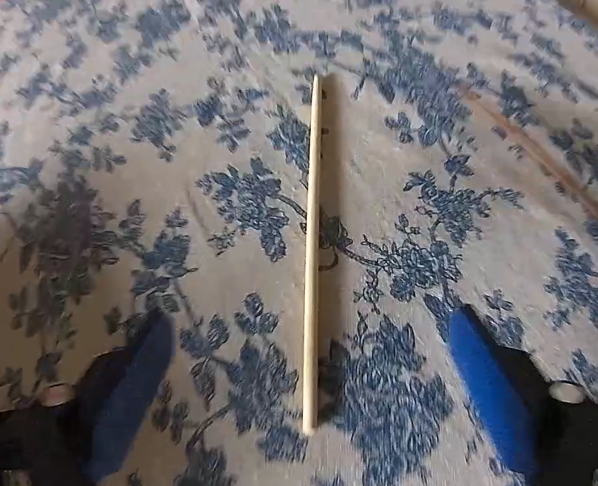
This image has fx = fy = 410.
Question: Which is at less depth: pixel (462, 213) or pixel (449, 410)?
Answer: pixel (449, 410)

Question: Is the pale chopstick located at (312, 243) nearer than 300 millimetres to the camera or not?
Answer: yes

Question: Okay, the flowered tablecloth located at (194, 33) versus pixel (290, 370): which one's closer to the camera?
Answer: pixel (290, 370)

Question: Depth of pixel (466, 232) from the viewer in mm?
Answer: 183 millimetres

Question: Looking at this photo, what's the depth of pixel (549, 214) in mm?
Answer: 185 millimetres

